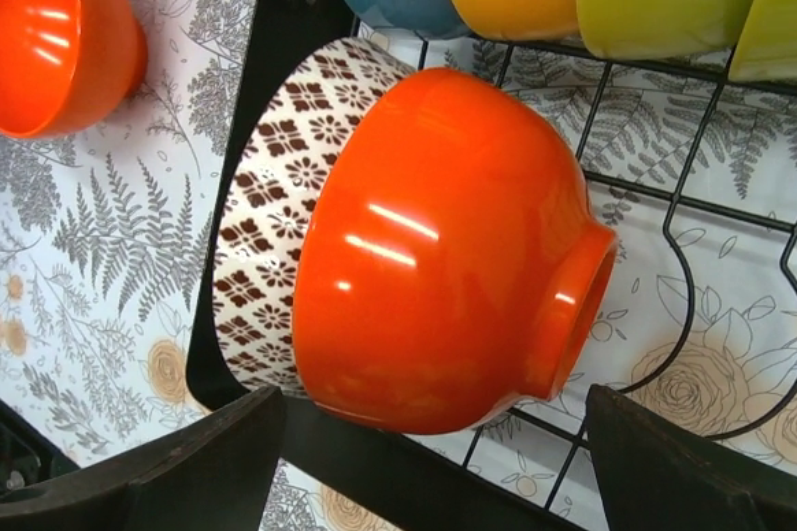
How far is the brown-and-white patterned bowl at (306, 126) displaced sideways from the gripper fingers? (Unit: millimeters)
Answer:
left: 30 mm
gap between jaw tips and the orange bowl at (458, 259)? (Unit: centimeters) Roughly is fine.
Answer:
5 cm
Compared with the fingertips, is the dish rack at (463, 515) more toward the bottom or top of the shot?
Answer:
bottom
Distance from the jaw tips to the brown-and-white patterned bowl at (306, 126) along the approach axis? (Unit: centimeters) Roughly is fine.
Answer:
4 cm
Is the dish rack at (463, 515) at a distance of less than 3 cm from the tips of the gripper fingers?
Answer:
no
